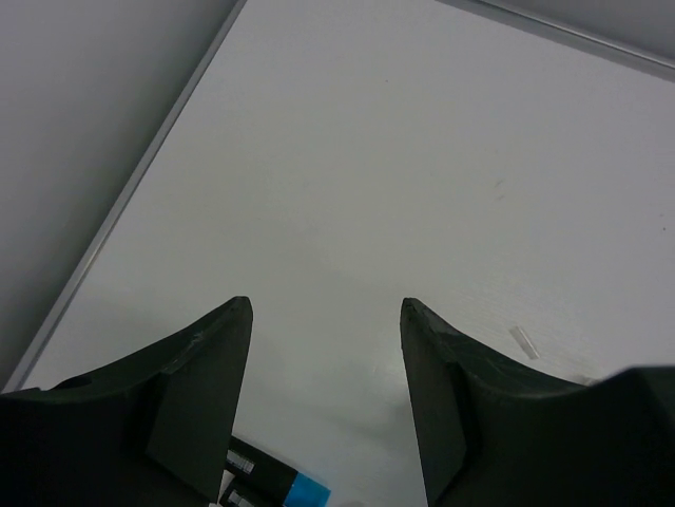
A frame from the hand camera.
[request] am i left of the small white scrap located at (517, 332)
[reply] yes
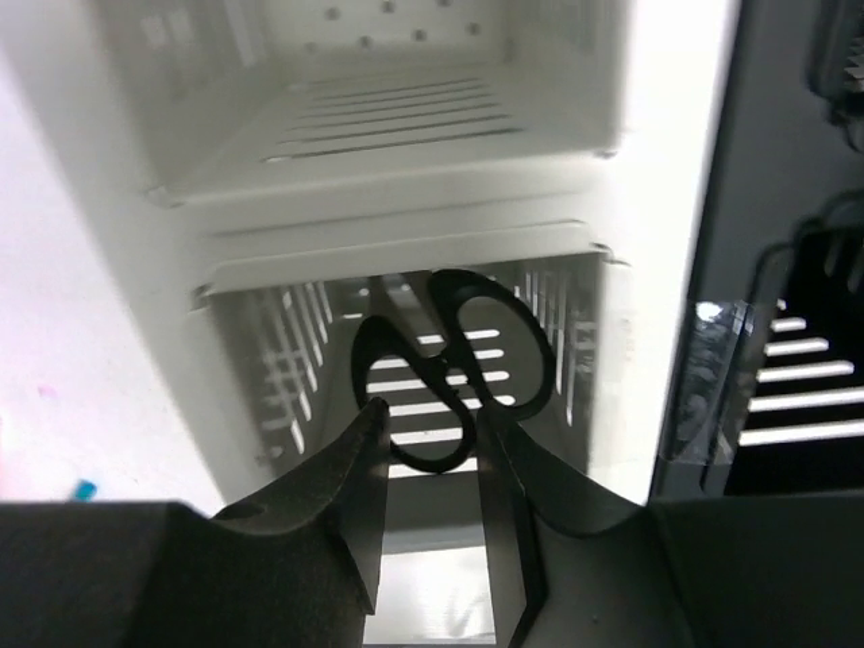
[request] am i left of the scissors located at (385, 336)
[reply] no
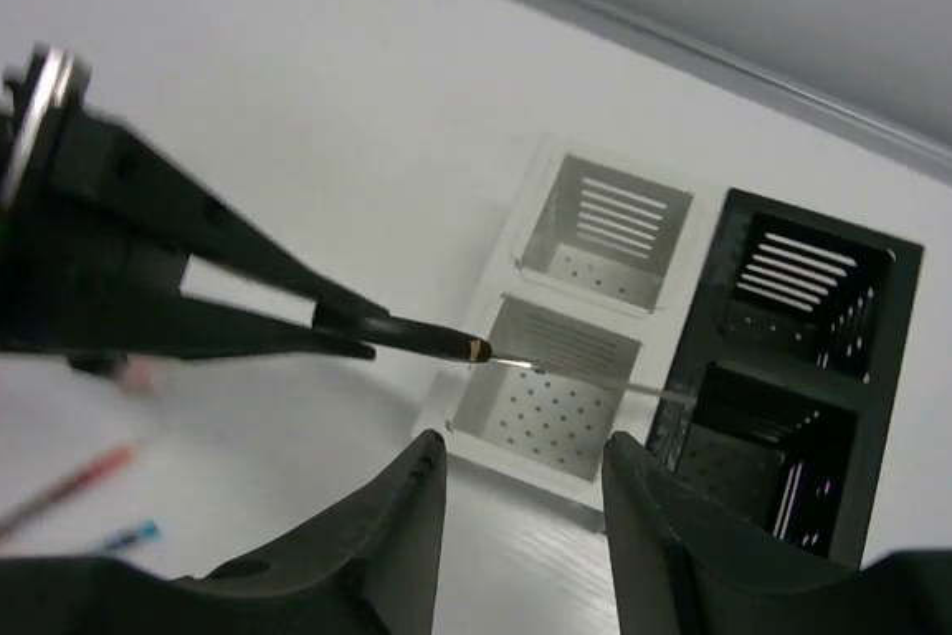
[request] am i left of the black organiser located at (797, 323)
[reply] yes
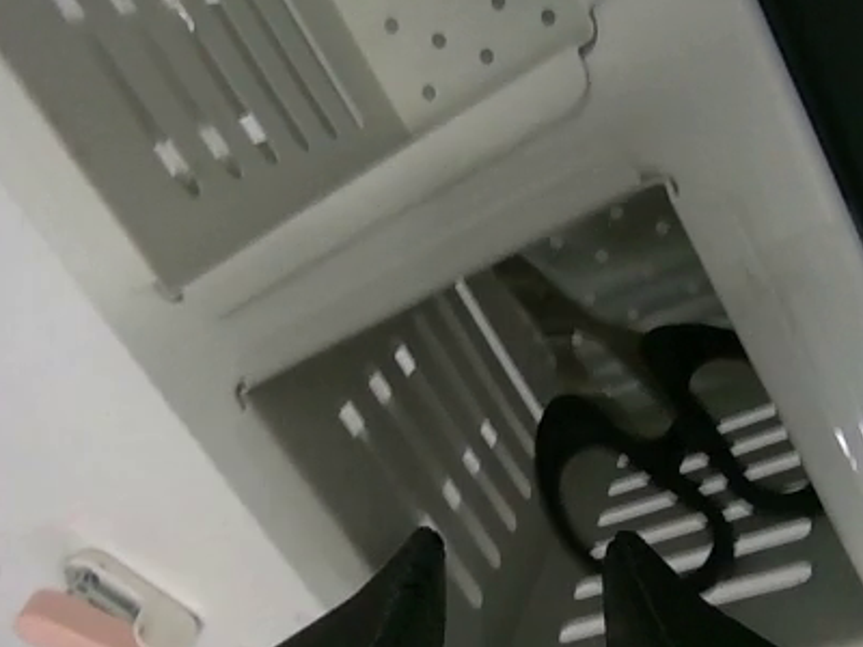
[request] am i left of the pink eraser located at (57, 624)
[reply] no
